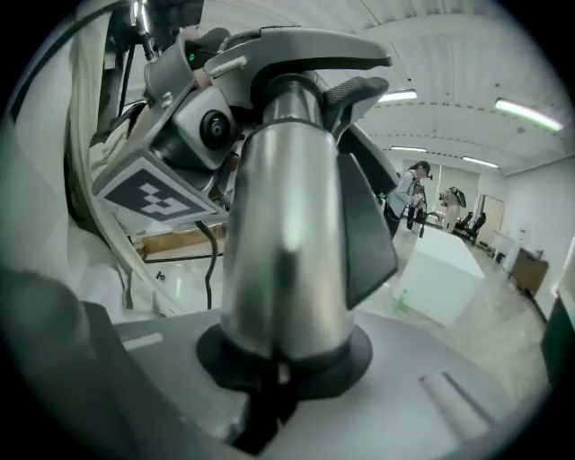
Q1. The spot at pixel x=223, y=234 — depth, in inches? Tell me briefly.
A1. Relative to the camera, the spot at pixel x=223, y=234 sits at a depth of 85.3in.

